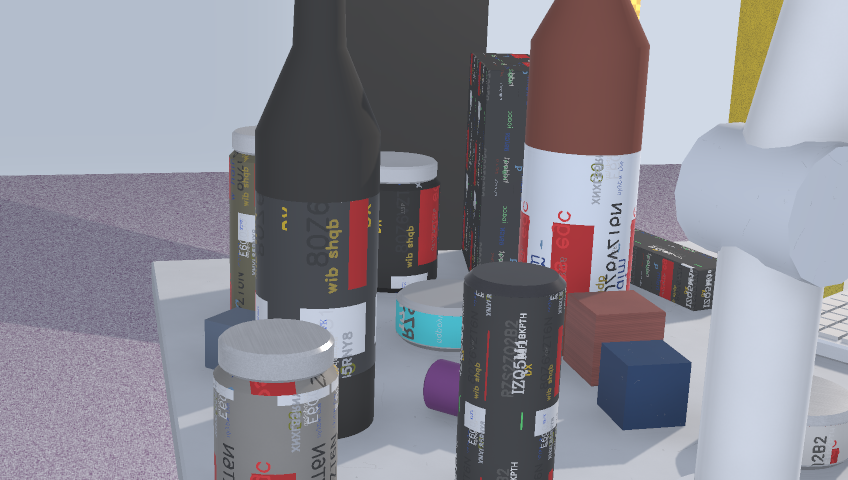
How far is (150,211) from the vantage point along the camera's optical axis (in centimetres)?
428.9

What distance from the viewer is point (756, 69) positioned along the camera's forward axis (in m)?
5.304

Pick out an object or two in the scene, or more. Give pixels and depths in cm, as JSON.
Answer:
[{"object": "block", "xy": [606, 325], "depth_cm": 78.1}, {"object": "cube", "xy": [643, 384], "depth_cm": 71.4}]

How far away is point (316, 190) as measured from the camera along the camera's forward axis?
64.8 centimetres

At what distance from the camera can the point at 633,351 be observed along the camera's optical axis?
735 millimetres

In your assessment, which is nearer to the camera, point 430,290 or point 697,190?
point 697,190

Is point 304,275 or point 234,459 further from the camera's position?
point 304,275

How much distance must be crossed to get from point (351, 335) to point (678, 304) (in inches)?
16.07

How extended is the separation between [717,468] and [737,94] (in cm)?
521.4

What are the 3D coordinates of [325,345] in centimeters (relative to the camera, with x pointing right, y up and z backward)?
(-5.0, -5.4, -57.1)

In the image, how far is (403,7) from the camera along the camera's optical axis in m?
2.594

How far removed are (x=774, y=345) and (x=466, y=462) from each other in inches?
6.86

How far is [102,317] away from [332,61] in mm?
2570

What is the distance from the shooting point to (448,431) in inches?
27.89

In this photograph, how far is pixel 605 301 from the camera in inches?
31.85

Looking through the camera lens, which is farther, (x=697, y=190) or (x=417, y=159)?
(x=417, y=159)

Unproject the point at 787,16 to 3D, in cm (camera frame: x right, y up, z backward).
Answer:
(16.2, 9.9, -49.7)

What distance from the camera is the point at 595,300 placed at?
811mm
